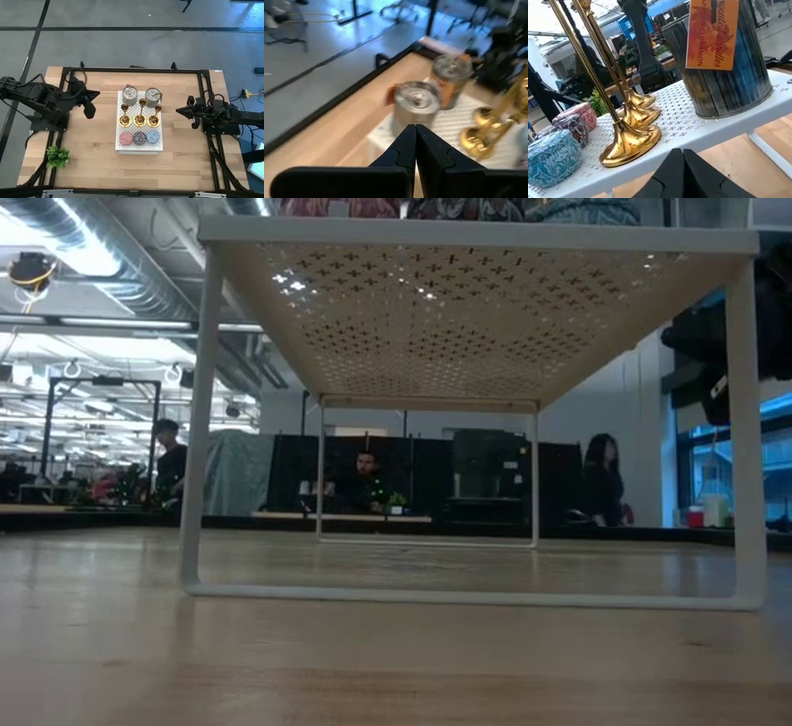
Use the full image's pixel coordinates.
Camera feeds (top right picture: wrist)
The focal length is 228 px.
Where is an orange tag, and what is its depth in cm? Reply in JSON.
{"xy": [714, 31], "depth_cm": 16.0}
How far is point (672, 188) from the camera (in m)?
0.067
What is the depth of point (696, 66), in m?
0.165
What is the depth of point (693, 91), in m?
0.206
